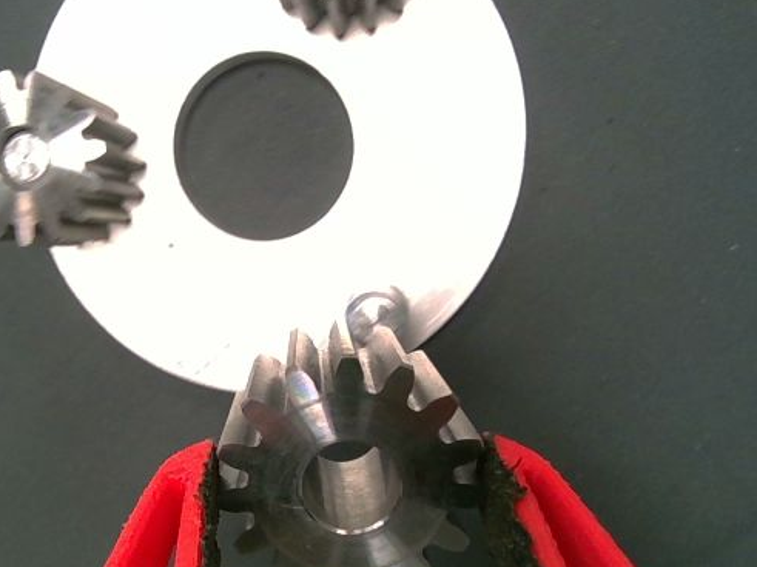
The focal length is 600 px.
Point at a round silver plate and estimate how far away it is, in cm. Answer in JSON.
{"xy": [201, 299], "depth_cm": 16.4}
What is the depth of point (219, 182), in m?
0.166
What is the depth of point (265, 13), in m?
0.153
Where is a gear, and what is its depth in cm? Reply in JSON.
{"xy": [50, 171], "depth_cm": 13.9}
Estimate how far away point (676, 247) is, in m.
0.154
